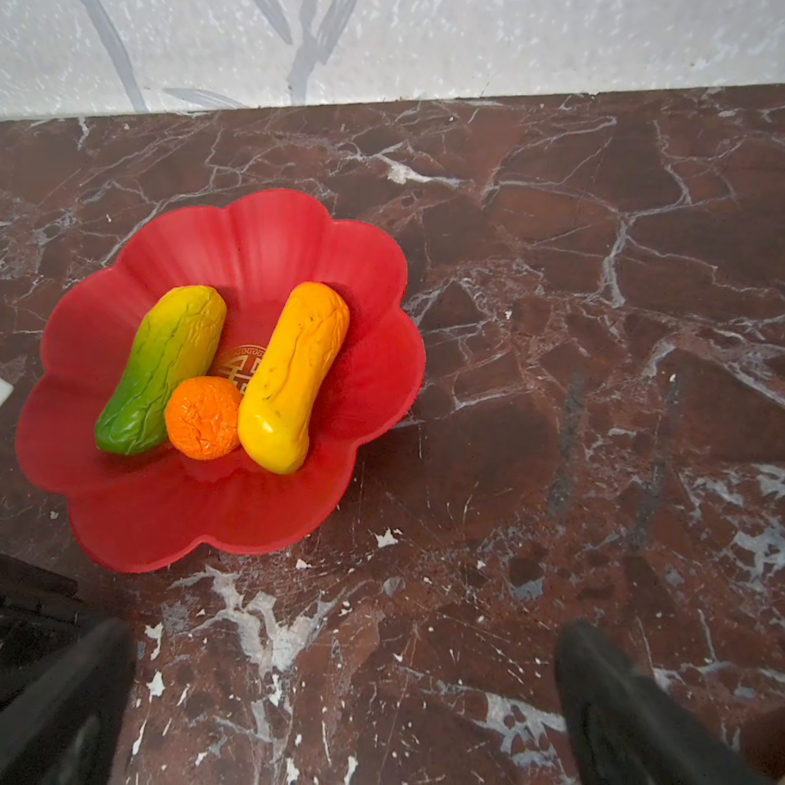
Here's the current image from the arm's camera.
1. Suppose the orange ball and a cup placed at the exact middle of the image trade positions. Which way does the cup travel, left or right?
left
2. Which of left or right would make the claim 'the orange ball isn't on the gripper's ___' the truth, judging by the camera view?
right
